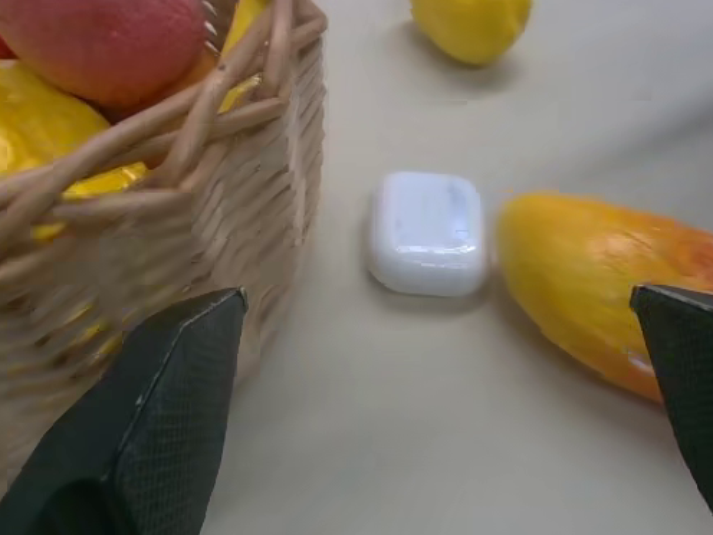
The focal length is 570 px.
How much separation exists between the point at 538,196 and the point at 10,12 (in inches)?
6.95

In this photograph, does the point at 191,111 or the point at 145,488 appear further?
the point at 191,111

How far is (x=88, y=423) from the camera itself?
0.062m

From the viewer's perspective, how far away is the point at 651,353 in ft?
0.317

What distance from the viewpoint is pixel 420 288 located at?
8.15 inches

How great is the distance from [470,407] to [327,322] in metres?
0.057

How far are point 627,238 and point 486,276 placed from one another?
0.057m

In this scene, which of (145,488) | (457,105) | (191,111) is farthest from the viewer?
(457,105)

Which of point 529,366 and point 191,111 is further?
point 529,366

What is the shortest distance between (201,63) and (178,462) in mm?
160

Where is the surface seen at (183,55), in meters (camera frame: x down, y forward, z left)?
(-0.069, 0.185, 0.056)

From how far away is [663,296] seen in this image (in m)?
0.094

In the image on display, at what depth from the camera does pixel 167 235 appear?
113mm

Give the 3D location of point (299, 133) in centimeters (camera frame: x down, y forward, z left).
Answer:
(-3.8, 16.2, 1.6)

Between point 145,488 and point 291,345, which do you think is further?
point 291,345

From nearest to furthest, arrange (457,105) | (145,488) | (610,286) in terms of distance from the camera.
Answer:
(145,488)
(610,286)
(457,105)

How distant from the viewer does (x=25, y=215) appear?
0.303 ft

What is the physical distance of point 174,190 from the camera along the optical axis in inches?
4.22

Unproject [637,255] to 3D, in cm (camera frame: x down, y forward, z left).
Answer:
(-0.4, 16.9, -8.5)

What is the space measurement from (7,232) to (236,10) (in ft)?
0.402

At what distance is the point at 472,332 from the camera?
201 mm

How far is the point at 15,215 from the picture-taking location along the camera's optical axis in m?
0.092
